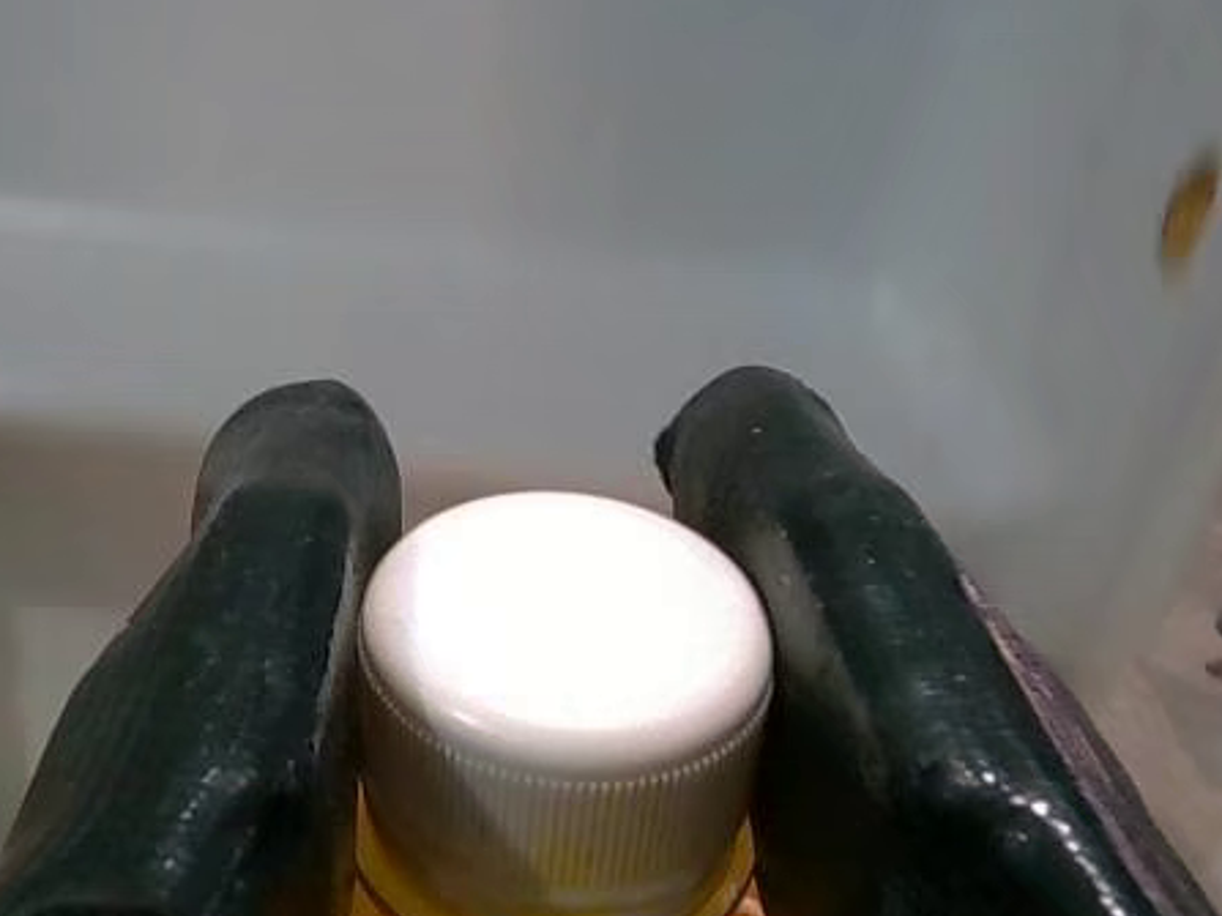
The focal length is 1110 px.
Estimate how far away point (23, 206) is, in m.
0.24
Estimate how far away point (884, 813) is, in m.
0.06
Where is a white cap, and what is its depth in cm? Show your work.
Position in the image: (567, 654)
Edge pixels: (364, 717), (761, 717)
Span in the image = 761 - 364 = 397 px
Actual span: about 2.4 cm
Depth = focal length * actual span / span in the image = 1110 * 2.4 / 397 = 6.7 cm
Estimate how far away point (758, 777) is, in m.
0.07
